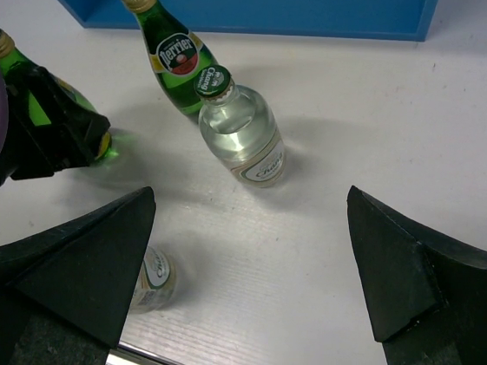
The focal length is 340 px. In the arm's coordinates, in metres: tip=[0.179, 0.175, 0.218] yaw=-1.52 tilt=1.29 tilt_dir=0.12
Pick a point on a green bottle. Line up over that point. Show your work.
Green bottle: at (8, 56)
Going straight down, the gripper lands at: (305, 255)
Error right in the picture ≈ -0.225 m
Error up in the picture ≈ 0.147 m
Picture right, in the arm's axes = (cos(yaw), sin(yaw)) = (cos(-1.52), sin(-1.52)) = (0.051, -0.999)
Picture up, in the arm's axes = (-sin(yaw), cos(yaw)) = (0.999, 0.051)
Move = error right × picture right + error up × picture up = -0.225 × (0.051, -0.999) + 0.147 × (0.999, 0.051) = (0.135, 0.232) m
Goal = tip + move = (0.179, 0.175) + (0.135, 0.232) = (0.314, 0.407) m
Length of the move = √(0.135² + 0.232²) = 0.268 m
Already lined up (within 0.02 m)? 0.268 ≥ 0.02, so no
